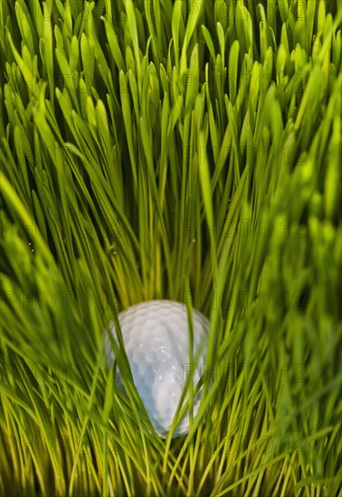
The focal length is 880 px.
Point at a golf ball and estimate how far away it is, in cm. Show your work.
Position in the image: (161, 358)
Opposite edges: (154, 300), (174, 436)
Span in pixels = √((174 − 154)² + (436 − 300)²) = 137 px
True span ≈ 4.3 cm
Depth = focal length × true span ÷ span in pixels = 880 × 4.3 ÷ 137 = 27.6 cm
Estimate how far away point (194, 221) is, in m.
0.291
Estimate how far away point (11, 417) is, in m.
0.275
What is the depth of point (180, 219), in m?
0.292
